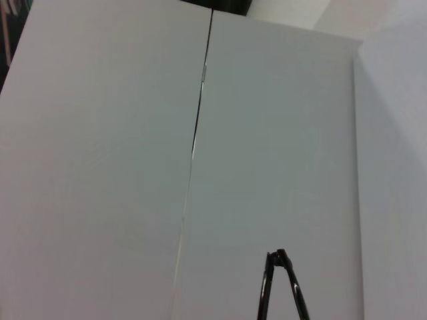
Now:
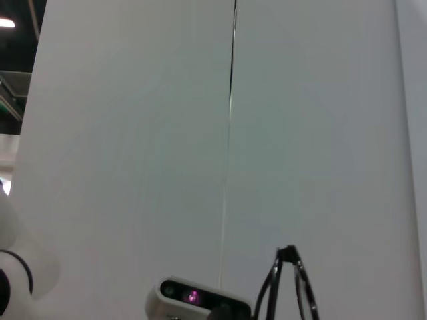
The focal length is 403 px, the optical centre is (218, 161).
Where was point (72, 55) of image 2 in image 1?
[39, 93]
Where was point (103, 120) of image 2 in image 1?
[64, 160]
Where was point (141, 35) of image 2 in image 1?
[112, 80]
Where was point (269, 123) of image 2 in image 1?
[229, 175]
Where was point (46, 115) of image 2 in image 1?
[5, 151]
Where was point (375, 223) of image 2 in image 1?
[324, 281]
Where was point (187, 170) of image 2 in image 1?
[144, 216]
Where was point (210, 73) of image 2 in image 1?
[176, 123]
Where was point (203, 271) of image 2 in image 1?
out of view
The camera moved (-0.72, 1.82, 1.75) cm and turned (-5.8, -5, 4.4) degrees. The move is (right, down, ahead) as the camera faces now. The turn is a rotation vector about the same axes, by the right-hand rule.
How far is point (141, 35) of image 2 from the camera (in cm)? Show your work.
In image 1: (112, 80)
Lens distortion: small
Corrected for the turn = (112, 80) rotated by (5.8, 5, -4.4) degrees = (139, 46)
Parallax in y = 46 - 35 = 11 px
Pixels from centre = 46 - 161 = -115 px
Depth = (focal length * move down - pixels from centre * move ahead) / parallax = (403 * 1.82 - (-115) * 1.75) / 11 = (733.46 - (-201.25)) / 11 = 934.71 / 11 = 85.0 cm
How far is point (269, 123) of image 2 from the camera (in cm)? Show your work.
In image 1: (229, 175)
Lens distortion: small
Corrected for the turn = (229, 175) rotated by (5.8, 5, -4.4) degrees = (264, 132)
Parallax in y = 132 - 123 = 9 px, too small to triangulate
Estimated depth: about 84.0 cm
